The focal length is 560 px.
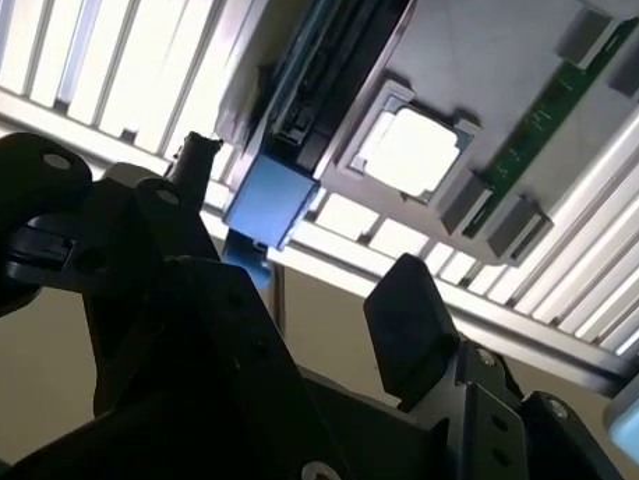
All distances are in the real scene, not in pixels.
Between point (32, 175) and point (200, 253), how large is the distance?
0.03 metres

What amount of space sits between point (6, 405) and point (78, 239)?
1939mm

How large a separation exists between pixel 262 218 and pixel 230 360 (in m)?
0.10

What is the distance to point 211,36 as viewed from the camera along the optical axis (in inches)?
11.80

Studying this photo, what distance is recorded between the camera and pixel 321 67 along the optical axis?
153 millimetres

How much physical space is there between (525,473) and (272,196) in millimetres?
105

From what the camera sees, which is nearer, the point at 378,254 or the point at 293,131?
the point at 293,131

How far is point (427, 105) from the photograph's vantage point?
1.023 feet

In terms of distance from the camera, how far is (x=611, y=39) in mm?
279

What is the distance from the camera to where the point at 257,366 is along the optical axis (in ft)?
0.25

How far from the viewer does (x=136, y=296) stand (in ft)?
0.34

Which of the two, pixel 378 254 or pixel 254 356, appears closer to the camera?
pixel 254 356

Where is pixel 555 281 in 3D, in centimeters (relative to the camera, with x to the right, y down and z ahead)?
(16.1, 2.8, 38.8)

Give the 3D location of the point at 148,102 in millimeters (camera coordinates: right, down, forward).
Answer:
(-100, -80, 317)

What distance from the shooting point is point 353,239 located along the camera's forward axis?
372 mm

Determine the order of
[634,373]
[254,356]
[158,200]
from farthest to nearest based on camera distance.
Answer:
[634,373], [158,200], [254,356]

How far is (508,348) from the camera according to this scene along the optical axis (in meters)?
0.42

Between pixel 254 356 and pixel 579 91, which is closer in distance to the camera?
pixel 254 356

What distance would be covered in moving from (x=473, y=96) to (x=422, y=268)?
0.623 feet

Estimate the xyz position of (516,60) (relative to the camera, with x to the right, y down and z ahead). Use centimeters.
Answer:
(10.5, -9.5, 30.0)

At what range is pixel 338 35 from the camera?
149 mm

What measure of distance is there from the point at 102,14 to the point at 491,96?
21.7 centimetres

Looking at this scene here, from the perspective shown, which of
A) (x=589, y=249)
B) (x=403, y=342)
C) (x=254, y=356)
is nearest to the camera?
(x=254, y=356)
